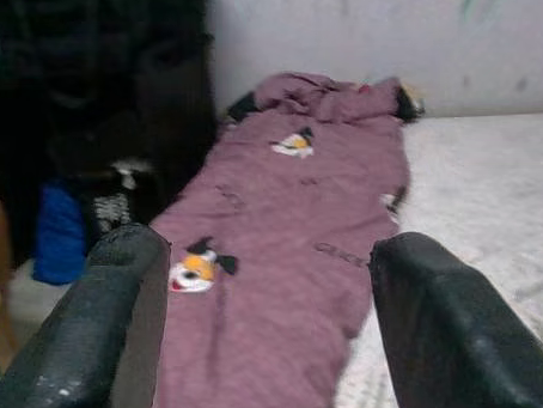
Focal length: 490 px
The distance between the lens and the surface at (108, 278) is 70 millimeters.
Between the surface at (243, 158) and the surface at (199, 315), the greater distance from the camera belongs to the surface at (243, 158).
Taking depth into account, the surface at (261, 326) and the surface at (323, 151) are 536 millimeters apart.
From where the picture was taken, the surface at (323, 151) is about 1048 millimeters away.
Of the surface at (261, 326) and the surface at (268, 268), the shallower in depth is the surface at (261, 326).
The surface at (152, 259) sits 81 millimeters from the camera.
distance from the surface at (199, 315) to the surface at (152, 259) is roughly 577 millimeters
